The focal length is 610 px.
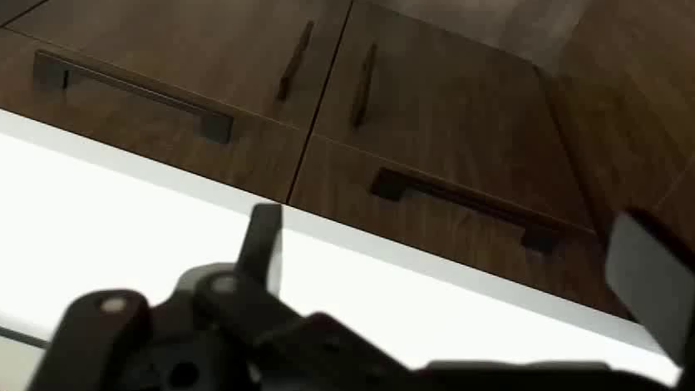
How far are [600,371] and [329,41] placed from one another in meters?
0.916

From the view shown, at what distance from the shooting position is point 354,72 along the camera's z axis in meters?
0.911

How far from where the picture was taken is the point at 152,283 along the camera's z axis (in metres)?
0.611

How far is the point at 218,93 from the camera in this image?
73.4 centimetres

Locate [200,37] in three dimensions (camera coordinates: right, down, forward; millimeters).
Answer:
(-205, -221, 834)

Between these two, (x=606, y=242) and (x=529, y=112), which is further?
(x=529, y=112)

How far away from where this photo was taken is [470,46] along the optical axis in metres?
1.228

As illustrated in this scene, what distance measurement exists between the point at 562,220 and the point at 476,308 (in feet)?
0.868

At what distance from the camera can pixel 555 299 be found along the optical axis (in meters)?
0.598

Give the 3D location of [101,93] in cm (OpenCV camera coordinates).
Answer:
(-26.8, -11.1, 65.0)

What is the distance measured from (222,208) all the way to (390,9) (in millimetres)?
879

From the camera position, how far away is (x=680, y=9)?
2.855 ft

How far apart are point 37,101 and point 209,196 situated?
0.714ft

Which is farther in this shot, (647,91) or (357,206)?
(647,91)

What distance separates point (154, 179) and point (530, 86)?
2.747 feet

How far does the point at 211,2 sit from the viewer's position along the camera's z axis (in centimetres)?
93.6

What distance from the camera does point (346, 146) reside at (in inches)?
28.88

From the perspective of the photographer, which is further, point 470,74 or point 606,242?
point 470,74

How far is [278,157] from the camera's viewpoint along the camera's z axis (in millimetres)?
667

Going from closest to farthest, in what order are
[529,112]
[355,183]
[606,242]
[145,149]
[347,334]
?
[347,334] → [145,149] → [355,183] → [606,242] → [529,112]

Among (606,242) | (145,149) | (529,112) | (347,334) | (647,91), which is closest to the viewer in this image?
(347,334)

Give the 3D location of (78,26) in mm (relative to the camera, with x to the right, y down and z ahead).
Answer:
(-339, -213, 750)

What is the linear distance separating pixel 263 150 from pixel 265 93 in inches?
5.19
